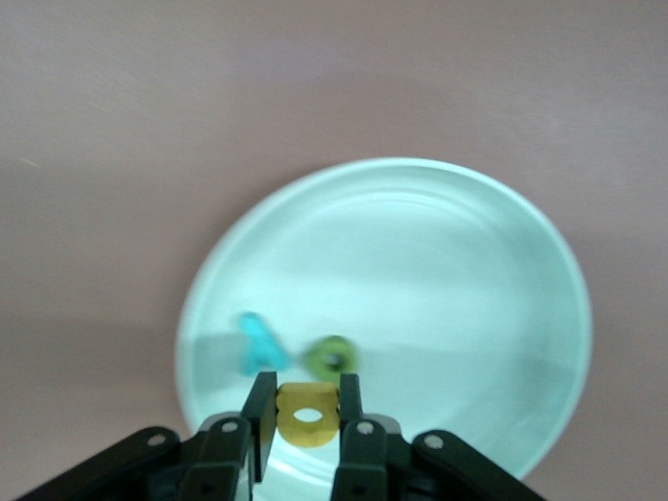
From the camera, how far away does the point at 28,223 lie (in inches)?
7.40

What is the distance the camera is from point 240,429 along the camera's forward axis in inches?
4.60

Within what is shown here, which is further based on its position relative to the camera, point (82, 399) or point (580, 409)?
point (580, 409)

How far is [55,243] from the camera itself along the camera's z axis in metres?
0.191

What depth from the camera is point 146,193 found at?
0.190m

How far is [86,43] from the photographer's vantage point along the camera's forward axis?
17.4 cm

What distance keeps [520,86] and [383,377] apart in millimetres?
164

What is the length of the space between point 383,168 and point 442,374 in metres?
0.118

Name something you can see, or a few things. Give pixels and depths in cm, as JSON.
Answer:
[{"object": "pale green plate", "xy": [437, 262], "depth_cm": 20.5}]

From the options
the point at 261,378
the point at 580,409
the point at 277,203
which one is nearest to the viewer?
the point at 261,378

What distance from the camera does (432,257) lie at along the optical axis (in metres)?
0.204

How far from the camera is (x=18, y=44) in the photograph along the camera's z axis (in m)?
0.172

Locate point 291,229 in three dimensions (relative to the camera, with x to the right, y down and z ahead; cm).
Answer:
(-2.1, -1.1, 19.0)

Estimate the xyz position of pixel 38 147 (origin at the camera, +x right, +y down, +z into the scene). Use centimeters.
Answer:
(-13.5, -4.7, 18.1)

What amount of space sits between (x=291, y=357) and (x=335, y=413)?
0.069 meters

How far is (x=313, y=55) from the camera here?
0.184 meters

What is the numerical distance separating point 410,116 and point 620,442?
0.239 meters

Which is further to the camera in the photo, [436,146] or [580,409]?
[580,409]
